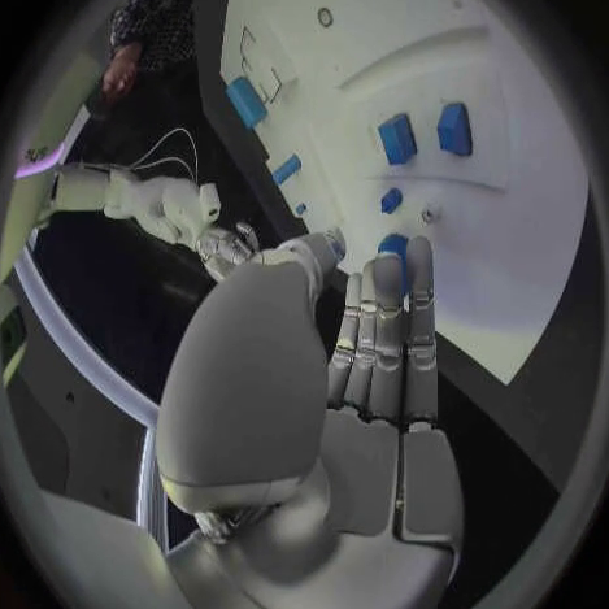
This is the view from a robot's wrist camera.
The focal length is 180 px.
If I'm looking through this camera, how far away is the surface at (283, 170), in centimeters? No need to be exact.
I'd estimate 20 centimeters.
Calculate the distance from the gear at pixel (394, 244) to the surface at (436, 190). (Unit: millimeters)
About 65 millimeters.
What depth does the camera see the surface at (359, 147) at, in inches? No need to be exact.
It's 5 inches away.
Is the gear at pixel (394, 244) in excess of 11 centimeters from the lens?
yes
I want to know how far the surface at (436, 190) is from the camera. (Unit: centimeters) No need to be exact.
Roughly 9 centimeters from the viewpoint.
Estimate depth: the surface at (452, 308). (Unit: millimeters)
I'd estimate 143 millimeters.
